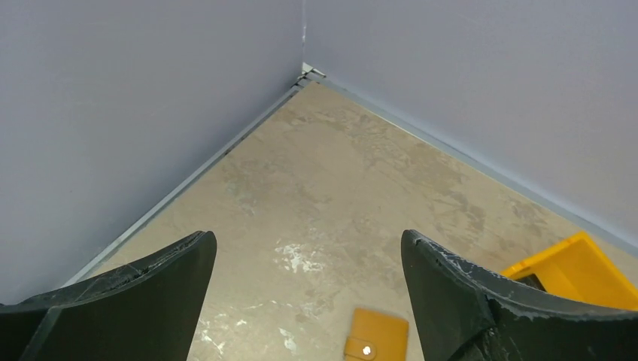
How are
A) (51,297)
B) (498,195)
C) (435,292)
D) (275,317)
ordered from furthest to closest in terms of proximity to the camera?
(498,195) → (275,317) → (435,292) → (51,297)

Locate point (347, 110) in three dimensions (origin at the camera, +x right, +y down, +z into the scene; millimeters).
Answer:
(49, -152, 678)

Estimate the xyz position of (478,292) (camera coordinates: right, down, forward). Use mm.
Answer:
(38, 26, 78)

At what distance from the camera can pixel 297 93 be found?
0.695 meters

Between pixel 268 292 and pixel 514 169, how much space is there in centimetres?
49.7

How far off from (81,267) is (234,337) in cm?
26.4

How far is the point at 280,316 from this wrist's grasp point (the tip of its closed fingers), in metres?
0.351

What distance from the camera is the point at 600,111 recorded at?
45.7 centimetres

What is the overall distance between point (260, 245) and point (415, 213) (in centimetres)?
26.7

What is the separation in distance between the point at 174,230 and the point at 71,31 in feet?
0.962

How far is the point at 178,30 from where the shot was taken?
0.431m

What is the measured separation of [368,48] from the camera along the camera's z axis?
24.27 inches

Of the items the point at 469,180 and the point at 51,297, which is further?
the point at 469,180

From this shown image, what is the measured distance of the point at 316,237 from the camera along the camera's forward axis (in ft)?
1.713

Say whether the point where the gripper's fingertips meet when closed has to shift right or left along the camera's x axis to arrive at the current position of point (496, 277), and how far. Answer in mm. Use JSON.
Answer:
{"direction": "right", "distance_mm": 56}

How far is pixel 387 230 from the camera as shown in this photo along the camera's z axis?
53.7 centimetres

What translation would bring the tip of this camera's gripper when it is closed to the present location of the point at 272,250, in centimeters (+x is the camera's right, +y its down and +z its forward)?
(-7.2, 8.0, 35.6)

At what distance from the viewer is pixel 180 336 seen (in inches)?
4.36

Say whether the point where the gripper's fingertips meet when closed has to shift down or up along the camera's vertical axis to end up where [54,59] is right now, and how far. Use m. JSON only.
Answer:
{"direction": "up", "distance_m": 0.153}

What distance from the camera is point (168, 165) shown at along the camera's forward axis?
1.761 ft

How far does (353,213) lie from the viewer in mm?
550

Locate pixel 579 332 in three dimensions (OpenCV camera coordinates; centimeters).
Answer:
(3.7, 2.2, 4.7)

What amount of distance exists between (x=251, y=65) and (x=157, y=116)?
0.665 feet

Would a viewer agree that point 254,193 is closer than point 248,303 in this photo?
No

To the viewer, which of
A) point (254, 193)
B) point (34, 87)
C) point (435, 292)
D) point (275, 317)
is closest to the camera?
point (435, 292)

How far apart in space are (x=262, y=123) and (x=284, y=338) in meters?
0.393

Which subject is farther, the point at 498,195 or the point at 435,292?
the point at 498,195
